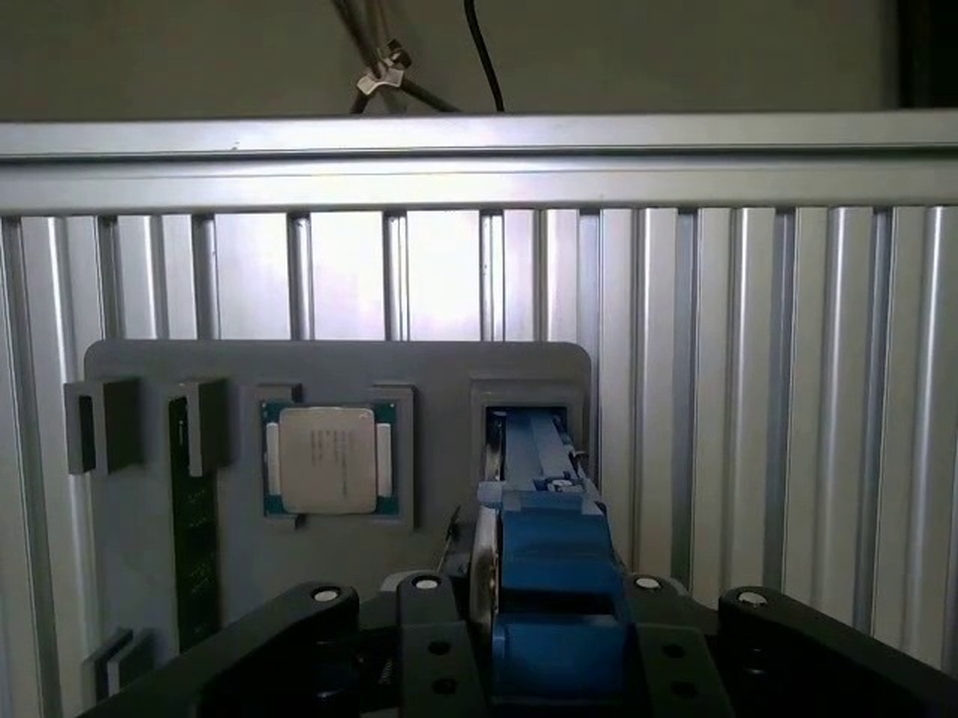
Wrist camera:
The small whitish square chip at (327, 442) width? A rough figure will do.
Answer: 36 millimeters
